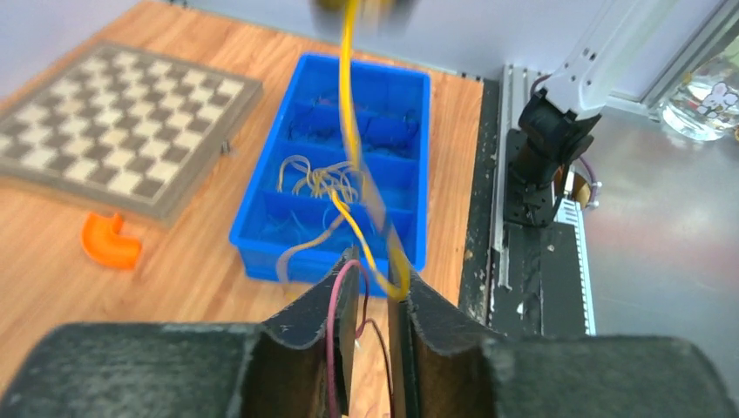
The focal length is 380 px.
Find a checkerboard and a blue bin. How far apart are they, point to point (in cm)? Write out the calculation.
Checkerboard: at (116, 132), depth ≈ 50.8 cm
Blue bin: at (283, 219), depth ≈ 47.7 cm
Difference in the image plane ≈ 26.5 cm
Depth difference = 50.8 − 47.7 = 3.1 cm
Straight-line distance = √(difference in the image plane² + depth difference²) = √(26.5² + 3.1²) = 26.7 cm
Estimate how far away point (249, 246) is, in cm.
37.0
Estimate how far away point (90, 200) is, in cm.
44.6
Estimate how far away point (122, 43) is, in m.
0.661
